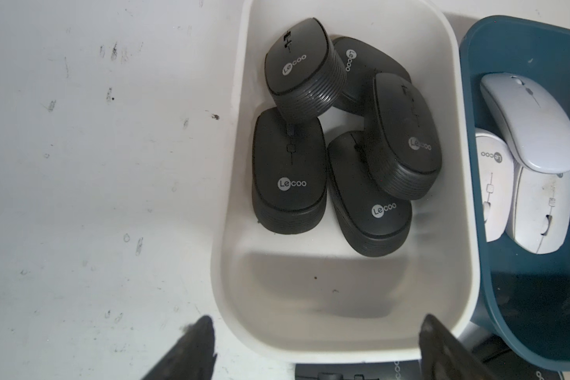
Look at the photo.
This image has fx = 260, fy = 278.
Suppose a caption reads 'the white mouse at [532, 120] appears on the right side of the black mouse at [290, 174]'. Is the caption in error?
no
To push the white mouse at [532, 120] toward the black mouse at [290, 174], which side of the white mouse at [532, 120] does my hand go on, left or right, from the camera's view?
right
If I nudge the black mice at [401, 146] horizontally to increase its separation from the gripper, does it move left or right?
right
